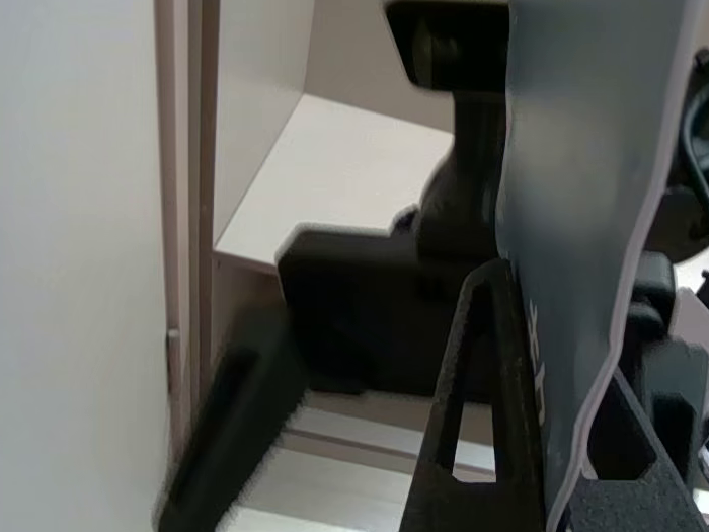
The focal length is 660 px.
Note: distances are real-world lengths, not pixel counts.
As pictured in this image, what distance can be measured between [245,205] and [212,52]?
0.975 feet

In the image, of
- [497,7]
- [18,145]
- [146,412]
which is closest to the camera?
[497,7]

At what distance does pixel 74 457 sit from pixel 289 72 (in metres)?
0.655

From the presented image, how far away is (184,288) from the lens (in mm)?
888

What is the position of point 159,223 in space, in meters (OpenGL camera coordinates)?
(-0.214, 0.046, -0.793)

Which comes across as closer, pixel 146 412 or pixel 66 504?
pixel 66 504

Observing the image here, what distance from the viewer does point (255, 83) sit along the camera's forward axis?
900 millimetres

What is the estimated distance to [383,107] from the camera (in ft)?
4.053

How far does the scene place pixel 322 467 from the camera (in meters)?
1.190

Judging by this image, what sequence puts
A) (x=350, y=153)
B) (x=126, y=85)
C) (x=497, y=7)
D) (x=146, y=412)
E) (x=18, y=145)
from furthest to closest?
1. (x=350, y=153)
2. (x=146, y=412)
3. (x=126, y=85)
4. (x=18, y=145)
5. (x=497, y=7)

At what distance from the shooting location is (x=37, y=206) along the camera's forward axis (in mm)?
525

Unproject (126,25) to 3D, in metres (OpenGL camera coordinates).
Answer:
(-0.185, 0.198, -0.601)

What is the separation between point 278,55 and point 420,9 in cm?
85.5

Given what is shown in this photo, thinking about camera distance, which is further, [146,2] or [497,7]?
[146,2]

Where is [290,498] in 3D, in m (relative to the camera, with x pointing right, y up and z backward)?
(-0.107, -0.395, -1.139)

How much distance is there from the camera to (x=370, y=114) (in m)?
1.251

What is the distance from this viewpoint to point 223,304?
0.985m

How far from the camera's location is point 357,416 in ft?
4.017

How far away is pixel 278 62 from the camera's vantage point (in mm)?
990

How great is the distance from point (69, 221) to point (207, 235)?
296mm

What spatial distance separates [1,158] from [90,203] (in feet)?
0.454

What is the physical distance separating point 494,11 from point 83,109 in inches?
18.62

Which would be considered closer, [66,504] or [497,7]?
[497,7]
